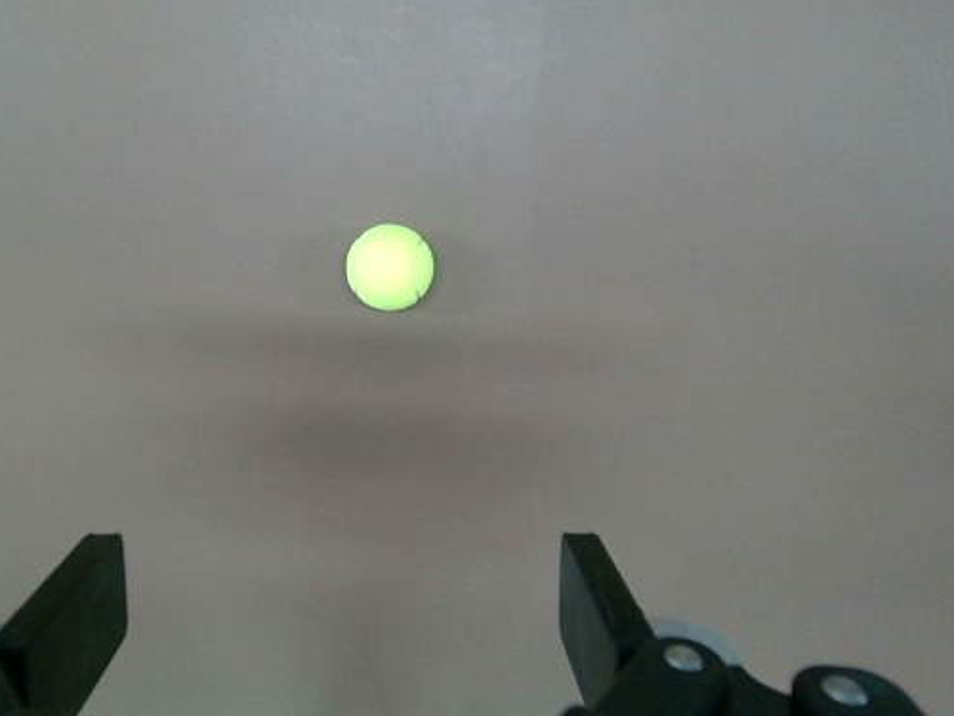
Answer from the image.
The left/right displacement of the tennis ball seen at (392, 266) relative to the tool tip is 0.4 in to the right.
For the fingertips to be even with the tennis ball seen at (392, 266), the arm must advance 15.1 in.
